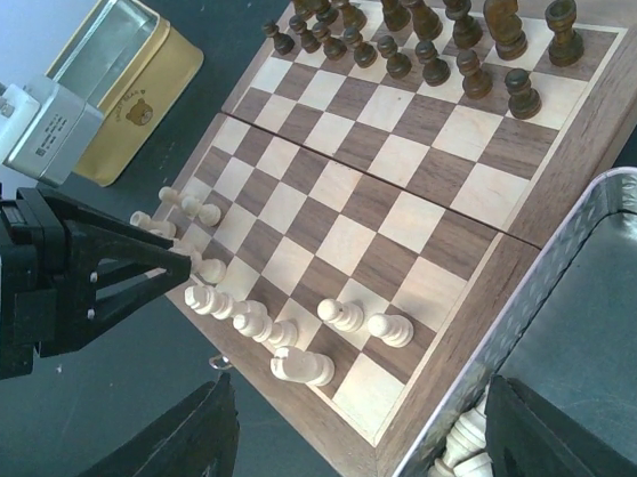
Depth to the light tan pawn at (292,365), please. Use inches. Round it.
8 inches.

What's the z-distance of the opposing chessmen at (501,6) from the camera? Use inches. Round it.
9 inches.

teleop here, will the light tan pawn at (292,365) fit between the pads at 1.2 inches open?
Yes.

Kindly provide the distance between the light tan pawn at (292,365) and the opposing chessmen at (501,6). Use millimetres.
206 millimetres.

